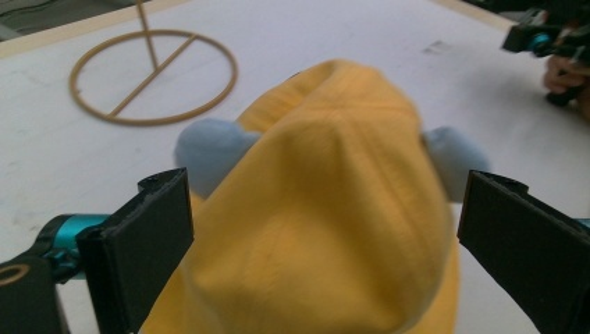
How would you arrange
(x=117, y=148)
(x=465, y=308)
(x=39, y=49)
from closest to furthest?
(x=465, y=308) → (x=117, y=148) → (x=39, y=49)

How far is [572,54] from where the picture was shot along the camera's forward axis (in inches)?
10.31

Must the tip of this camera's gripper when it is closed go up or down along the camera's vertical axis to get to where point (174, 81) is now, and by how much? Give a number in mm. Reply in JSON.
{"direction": "up", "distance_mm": 95}

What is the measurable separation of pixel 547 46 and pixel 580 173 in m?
0.124

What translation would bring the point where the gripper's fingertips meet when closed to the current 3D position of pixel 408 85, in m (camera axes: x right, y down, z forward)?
(0.120, -0.101, 0.232)

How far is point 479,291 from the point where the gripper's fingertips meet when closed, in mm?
164

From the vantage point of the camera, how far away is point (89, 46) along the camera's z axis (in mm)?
325

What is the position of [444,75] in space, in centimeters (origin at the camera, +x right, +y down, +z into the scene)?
(18.2, -11.1, 36.6)

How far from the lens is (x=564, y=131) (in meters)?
0.322

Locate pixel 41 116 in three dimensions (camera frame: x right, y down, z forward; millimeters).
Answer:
(-219, -44, 258)

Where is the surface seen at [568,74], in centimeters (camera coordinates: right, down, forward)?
(28.4, -9.6, 31.2)

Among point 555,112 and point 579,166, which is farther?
point 555,112

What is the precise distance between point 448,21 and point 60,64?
517 millimetres

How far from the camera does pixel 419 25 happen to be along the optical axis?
0.445 metres

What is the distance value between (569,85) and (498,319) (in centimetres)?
28.4

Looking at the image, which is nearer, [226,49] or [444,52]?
[226,49]

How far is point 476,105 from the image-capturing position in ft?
1.103

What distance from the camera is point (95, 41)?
0.333 meters

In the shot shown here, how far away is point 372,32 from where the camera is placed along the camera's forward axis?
1.361 feet

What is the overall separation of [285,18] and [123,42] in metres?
0.206

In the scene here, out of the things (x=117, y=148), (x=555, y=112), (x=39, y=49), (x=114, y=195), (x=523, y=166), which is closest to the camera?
(x=114, y=195)

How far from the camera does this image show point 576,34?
0.857 ft

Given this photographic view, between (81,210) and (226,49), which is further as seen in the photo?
(226,49)

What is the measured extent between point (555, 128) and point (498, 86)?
0.077 metres

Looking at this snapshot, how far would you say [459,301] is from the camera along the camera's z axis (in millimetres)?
196

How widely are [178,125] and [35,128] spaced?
0.374ft

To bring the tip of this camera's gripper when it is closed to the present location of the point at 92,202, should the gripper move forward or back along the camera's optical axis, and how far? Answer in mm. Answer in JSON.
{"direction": "forward", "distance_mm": 100}
